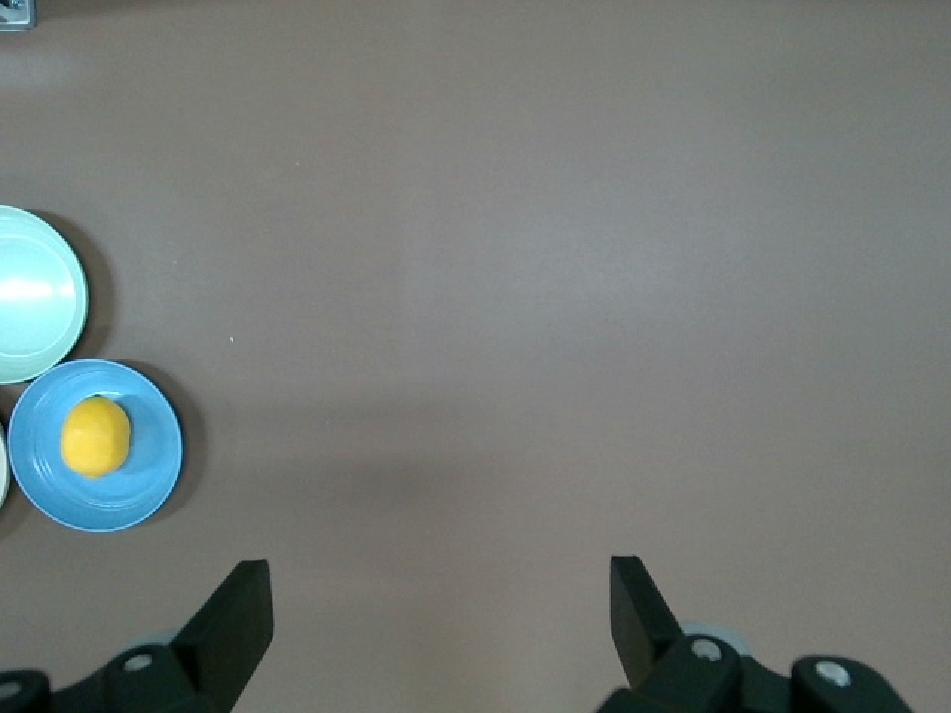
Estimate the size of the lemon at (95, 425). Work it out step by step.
Physical size ≈ 8.8 cm
Edge pixels: (95, 395), (95, 477)
Apparent size = 477 - 395 = 82 px
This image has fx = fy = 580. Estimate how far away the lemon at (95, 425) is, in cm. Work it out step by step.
Depth = focal length × physical size / apparent size = 580 × 8.8 / 82 = 62.2 cm
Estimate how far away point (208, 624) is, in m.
0.117
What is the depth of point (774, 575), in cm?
66.3
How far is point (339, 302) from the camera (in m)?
0.649
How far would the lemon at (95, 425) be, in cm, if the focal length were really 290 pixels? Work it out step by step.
Depth = focal length × physical size / apparent size = 290 × 8.8 / 82 = 31.1 cm
